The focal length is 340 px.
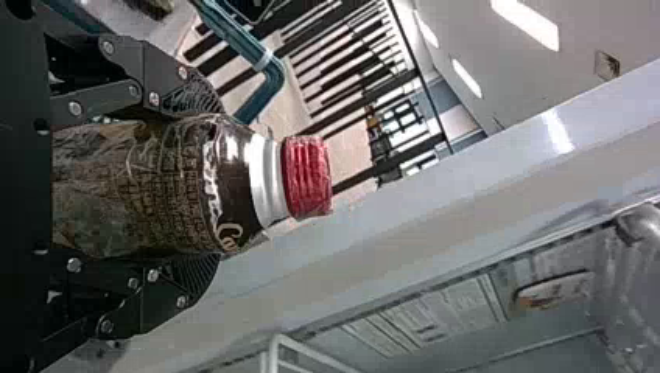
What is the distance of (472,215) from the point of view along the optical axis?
0.223 meters

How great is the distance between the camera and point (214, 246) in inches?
5.25

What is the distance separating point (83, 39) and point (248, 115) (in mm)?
144

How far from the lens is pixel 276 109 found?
7.370 feet

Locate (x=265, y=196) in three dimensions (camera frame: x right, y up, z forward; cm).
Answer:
(-2.7, -0.4, 13.0)

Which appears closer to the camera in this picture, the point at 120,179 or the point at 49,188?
the point at 49,188

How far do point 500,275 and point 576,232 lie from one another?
0.225ft

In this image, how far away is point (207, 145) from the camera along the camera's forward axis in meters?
0.124

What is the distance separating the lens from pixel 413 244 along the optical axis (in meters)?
0.237

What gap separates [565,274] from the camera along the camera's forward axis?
299 mm

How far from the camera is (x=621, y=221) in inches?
9.17

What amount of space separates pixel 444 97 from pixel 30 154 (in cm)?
592.2

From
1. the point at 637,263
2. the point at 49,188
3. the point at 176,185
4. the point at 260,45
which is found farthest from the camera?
the point at 637,263

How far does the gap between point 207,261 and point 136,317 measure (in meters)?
0.039

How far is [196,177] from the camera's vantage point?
0.396 ft

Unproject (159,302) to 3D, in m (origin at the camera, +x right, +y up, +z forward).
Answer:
(-0.067, -0.045, 0.127)

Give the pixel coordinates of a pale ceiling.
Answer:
(497,69)

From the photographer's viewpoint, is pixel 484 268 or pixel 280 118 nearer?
pixel 484 268
